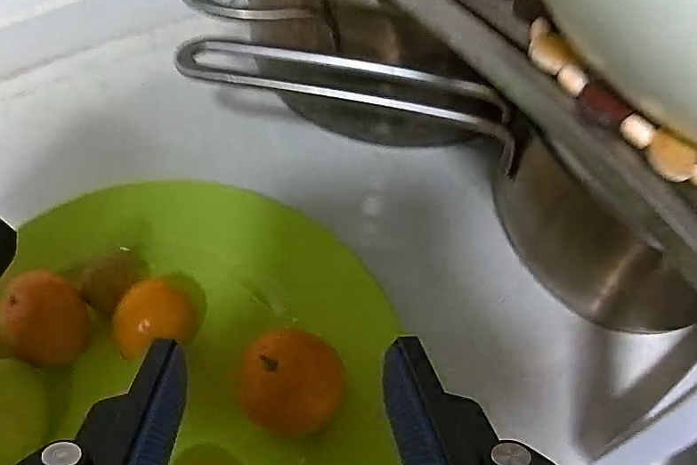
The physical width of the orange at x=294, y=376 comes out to 0.04 m.
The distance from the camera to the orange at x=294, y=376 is 0.19 m.
